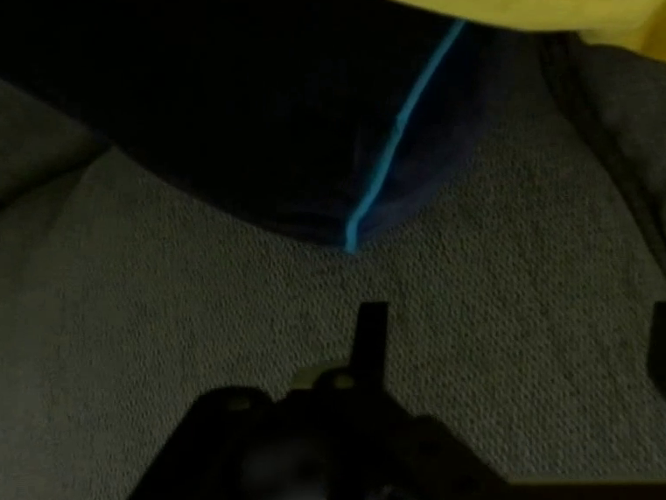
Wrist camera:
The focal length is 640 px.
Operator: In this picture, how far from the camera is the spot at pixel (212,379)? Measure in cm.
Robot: Roughly 33.6 cm
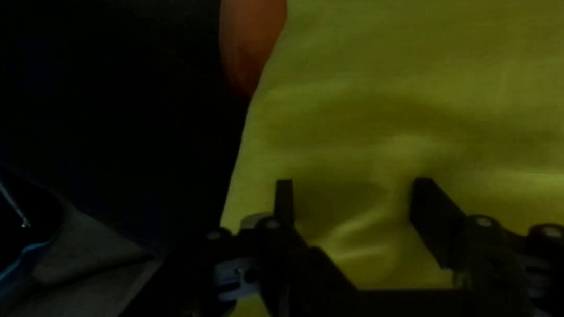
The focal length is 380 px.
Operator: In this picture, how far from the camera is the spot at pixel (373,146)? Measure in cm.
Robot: Roughly 17.2 cm
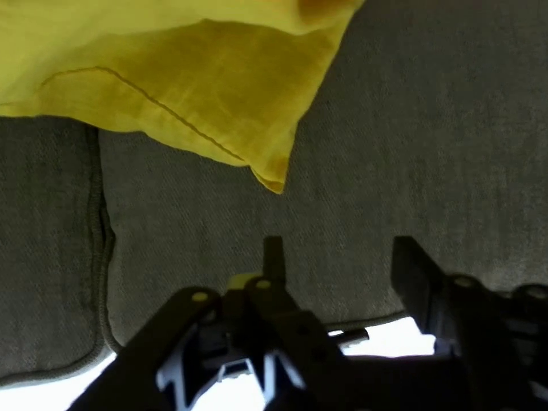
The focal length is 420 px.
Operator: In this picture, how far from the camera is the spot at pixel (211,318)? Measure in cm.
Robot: Roughly 11.1 cm
